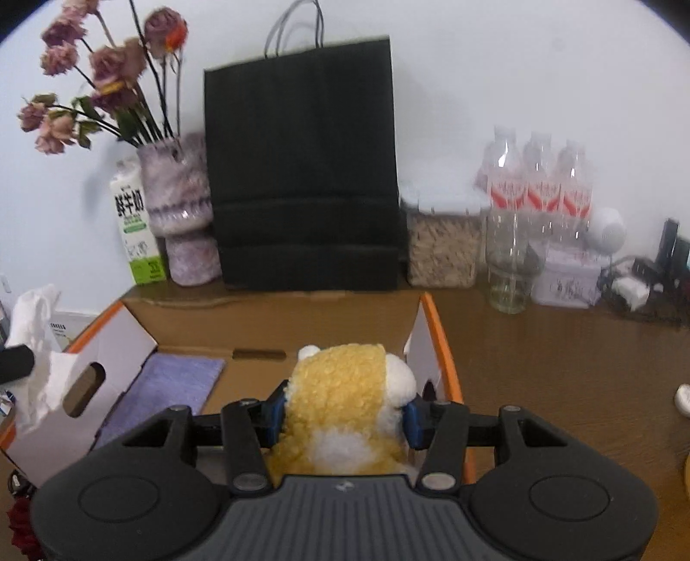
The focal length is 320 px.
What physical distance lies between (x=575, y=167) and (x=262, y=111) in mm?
457

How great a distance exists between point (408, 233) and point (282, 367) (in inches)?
9.02

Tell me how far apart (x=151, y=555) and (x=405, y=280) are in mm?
434

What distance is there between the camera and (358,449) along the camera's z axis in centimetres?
10.1

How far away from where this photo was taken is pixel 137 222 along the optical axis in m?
0.457

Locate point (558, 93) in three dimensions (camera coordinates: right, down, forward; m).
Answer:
(0.329, -0.338, 0.327)

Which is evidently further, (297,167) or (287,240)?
(287,240)

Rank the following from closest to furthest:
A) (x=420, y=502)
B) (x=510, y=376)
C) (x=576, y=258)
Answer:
(x=420, y=502), (x=510, y=376), (x=576, y=258)

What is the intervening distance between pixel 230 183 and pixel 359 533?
17.11 inches

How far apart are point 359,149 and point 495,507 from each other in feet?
1.216

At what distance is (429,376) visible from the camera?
0.731ft

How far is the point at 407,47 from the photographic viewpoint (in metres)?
0.344

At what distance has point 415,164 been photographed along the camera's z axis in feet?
1.457

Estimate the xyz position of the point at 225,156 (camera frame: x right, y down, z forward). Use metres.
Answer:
(-0.160, -0.206, 0.370)

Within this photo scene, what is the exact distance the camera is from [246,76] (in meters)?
0.314

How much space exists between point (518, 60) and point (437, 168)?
0.765ft

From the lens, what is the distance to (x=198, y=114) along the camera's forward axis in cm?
43.1

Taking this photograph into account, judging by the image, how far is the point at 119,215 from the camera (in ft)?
1.460

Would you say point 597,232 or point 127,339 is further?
point 597,232

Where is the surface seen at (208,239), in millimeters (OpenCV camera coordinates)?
(-219, -114, 467)

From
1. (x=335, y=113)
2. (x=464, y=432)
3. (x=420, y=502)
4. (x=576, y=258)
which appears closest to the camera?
(x=420, y=502)

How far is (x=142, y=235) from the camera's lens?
0.471m

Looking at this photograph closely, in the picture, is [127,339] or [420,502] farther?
[127,339]
